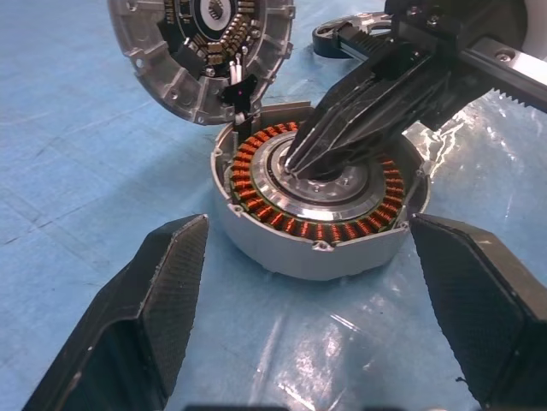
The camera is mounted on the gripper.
> What is the distance between the camera and the spot at pixel (108,122)? In centimeters, please.
Roughly 20.3 centimetres.
> Looking at this photo, is the spot at pixel (268,42) or the spot at pixel (417,85) farther from where the picture was taken?
The spot at pixel (268,42).
> am i right that the lid near (206,44) is further from camera than the spot at pixel (93,306)
Yes.
> Is the spot at pixel (270,56) or is the spot at pixel (222,309) the farther one from the camera?
The spot at pixel (270,56).
> I'd like the distance from the camera to the spot at pixel (343,167). In centimeters, please.
Roughly 14.0 centimetres.
> Give an estimate of the distance between the spot at pixel (108,122) and the lid near (206,44). In centimeters, please.
Roughly 10.2 centimetres.
> Taking depth into account, what's the distance between the spot at pixel (268,42) and the spot at pixel (417,85)? In centimeters, please.
Roughly 7.0 centimetres.
